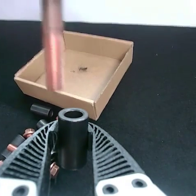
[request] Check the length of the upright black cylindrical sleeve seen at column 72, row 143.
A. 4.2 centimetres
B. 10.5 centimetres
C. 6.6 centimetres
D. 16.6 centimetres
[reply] A
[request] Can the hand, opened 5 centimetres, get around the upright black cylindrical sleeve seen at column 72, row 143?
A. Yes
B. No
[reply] A
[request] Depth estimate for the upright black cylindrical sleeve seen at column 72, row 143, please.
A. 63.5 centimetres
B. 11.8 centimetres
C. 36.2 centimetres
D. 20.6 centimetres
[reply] B
